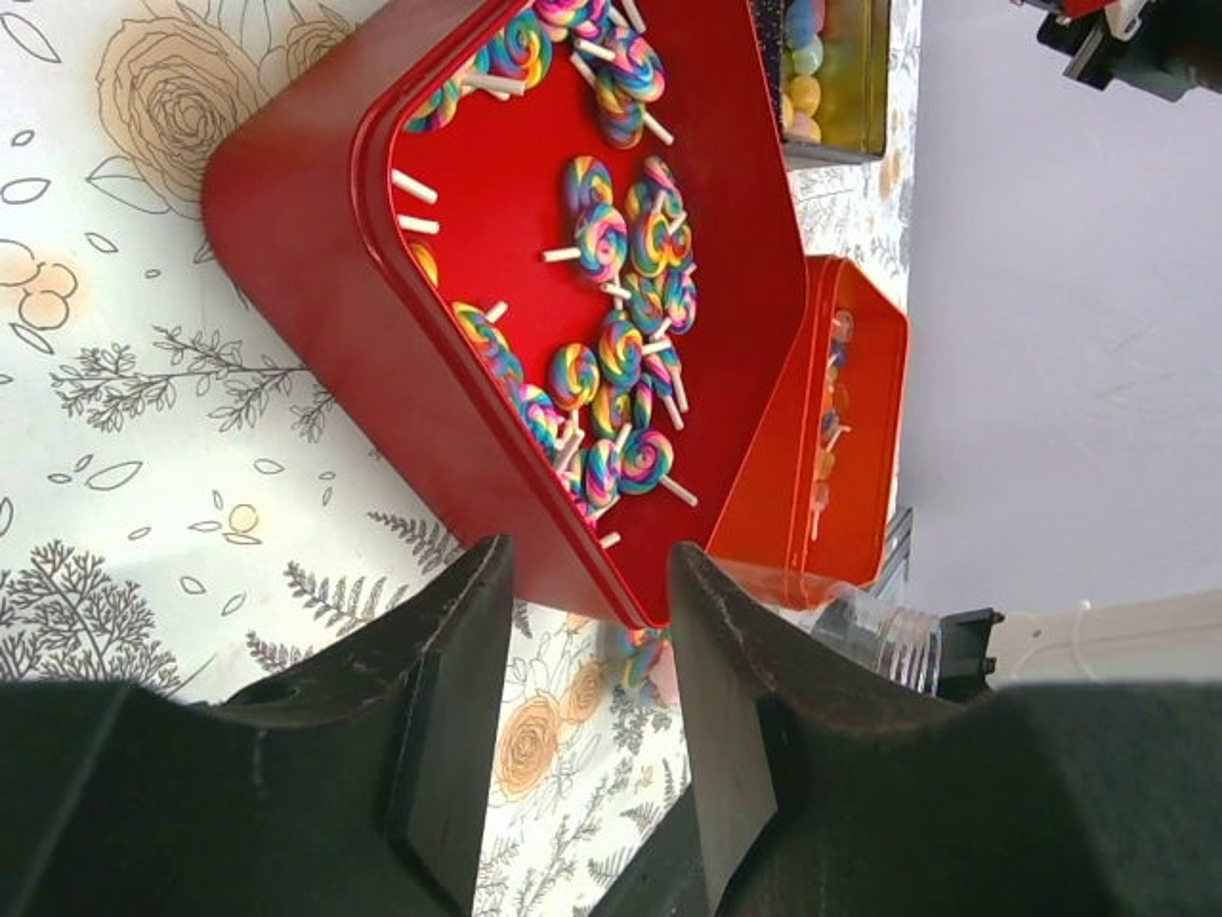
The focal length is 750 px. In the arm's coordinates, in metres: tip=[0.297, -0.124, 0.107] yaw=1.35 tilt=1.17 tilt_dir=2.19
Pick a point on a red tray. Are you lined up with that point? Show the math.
Red tray: at (298, 199)
Where the gripper would land if it went straight down: (302, 509)
Offset right in the image ≈ -0.026 m
Offset up in the image ≈ 0.071 m
Image right, in the arm's axes = (cos(yaw), sin(yaw)) = (cos(1.35), sin(1.35)) = (0.219, 0.976)
Image up, in the arm's axes = (-sin(yaw), cos(yaw)) = (-0.976, 0.219)
Move = offset right × image right + offset up × image up = -0.026 × (0.219, 0.976) + 0.071 × (-0.976, 0.219) = (-0.075, -0.010) m
New position = tip + move = (0.297, -0.124) + (-0.075, -0.010) = (0.222, -0.134) m
Length of the move = √((-0.075)² + (-0.010)²) = 0.076 m
Lined up (within 0.02 m)? 0.076 ≥ 0.02, so no
